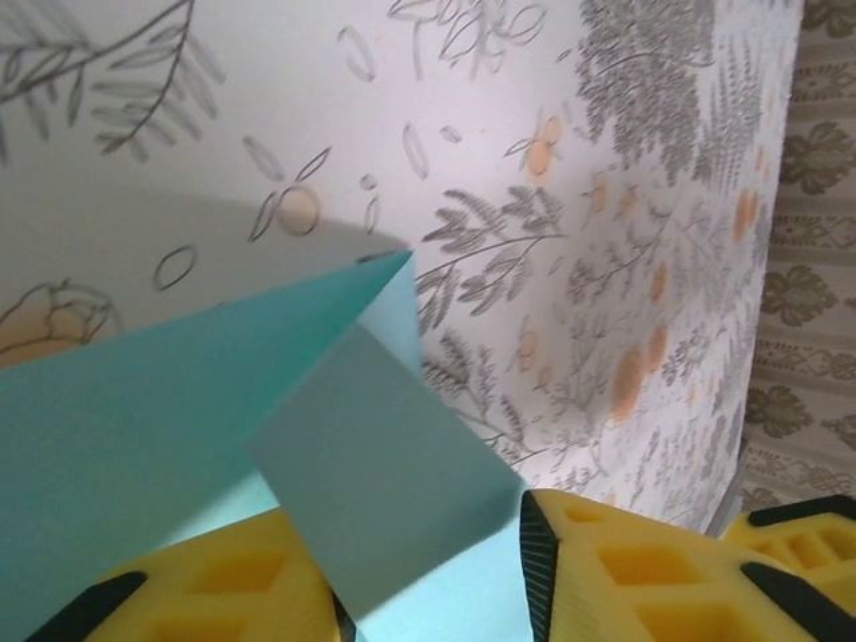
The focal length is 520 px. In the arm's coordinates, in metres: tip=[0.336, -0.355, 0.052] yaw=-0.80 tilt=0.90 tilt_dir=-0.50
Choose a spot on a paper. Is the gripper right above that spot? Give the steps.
Paper: pixel (126, 462)
Going straight down, the gripper lands at: (323, 457)
Offset right in the image ≈ -0.038 m
Offset up in the image ≈ 0.015 m
Image right, in the arm's axes = (cos(yaw), sin(yaw)) = (cos(-0.80), sin(-0.80)) = (0.697, -0.717)
Image up, in the arm's axes = (-sin(yaw), cos(yaw)) = (0.717, 0.697)
Move = offset right * image right + offset up * image up = -0.038 * (0.697, -0.717) + 0.015 * (0.717, 0.697) = (-0.016, 0.038) m
New position = tip + move = (0.336, -0.355) + (-0.016, 0.038) = (0.320, -0.317) m
Length of the move = sqrt((-0.016)^2 + 0.038^2) = 0.041 m
Lined up (within 0.02 m)? 0.041 >= 0.02, so no
